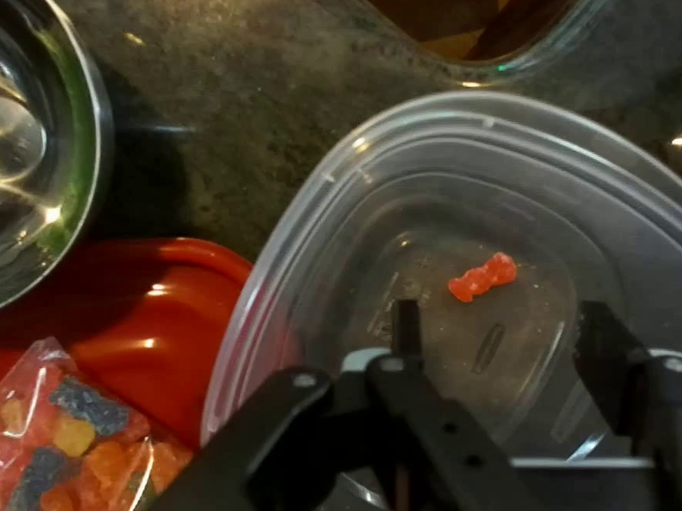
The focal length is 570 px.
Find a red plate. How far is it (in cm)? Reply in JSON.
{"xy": [180, 299], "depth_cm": 23.3}
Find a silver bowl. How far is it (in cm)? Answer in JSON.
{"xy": [87, 153], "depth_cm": 17.7}
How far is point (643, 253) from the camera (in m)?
0.19
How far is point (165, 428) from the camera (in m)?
0.23
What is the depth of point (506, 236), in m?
0.25
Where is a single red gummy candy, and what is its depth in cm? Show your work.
Position in the image: (483, 277)
Opposite edges: (455, 296), (514, 261)
Size in the image = √((514 − 455)² + (296 − 261)²) = 69 px
Real size ≈ 3.0 cm
Depth = focal length × real size ÷ size in the image = 570 × 3.0 ÷ 69 = 24.8 cm
